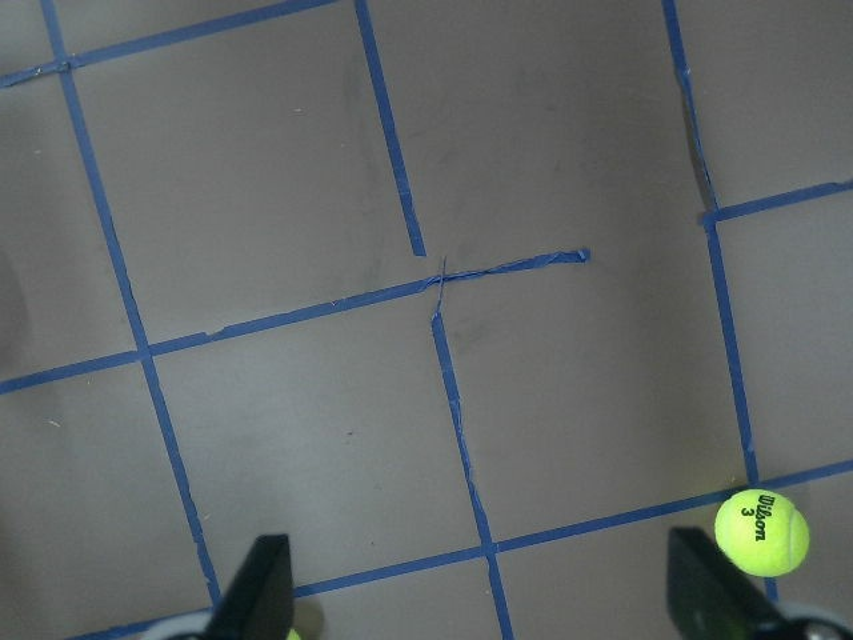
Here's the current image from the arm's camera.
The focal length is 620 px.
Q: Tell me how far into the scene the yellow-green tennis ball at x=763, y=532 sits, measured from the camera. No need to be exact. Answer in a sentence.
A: The z-distance from the camera to the yellow-green tennis ball at x=763, y=532 is 48 centimetres.
